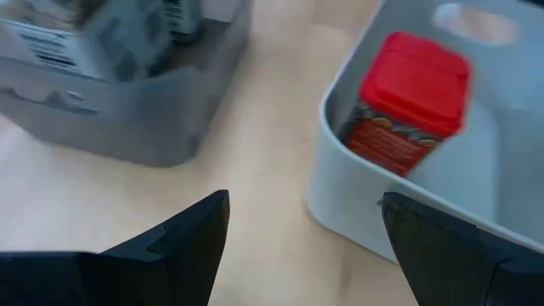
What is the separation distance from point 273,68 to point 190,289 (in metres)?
0.215

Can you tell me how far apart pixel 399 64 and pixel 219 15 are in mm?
207

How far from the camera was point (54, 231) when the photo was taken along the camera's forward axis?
15.5cm

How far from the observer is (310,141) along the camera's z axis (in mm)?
210

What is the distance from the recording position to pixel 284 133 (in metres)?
0.211

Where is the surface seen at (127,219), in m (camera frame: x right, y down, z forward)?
(-0.088, 0.037, 0.163)

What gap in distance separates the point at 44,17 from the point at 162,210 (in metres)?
0.115

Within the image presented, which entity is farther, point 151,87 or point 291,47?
point 291,47

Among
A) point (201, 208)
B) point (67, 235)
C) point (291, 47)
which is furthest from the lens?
point (291, 47)

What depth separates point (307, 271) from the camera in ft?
0.520

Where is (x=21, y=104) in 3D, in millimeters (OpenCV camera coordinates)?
(-135, -28, 146)

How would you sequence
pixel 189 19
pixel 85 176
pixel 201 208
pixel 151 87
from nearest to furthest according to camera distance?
pixel 201 208
pixel 151 87
pixel 85 176
pixel 189 19

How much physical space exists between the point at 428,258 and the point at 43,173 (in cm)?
21.4

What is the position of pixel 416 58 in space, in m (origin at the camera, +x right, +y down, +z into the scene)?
(0.070, -0.049, 0.135)

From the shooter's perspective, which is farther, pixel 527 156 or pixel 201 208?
pixel 527 156

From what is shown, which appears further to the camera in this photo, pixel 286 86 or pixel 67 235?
pixel 286 86

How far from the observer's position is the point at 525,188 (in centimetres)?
18.0

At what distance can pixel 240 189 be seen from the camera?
0.597ft

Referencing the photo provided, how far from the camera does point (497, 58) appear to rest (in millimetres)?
225

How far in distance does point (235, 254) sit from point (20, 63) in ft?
0.444

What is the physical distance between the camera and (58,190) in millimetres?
168

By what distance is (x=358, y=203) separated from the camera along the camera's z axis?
131 mm

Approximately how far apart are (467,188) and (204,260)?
200 millimetres
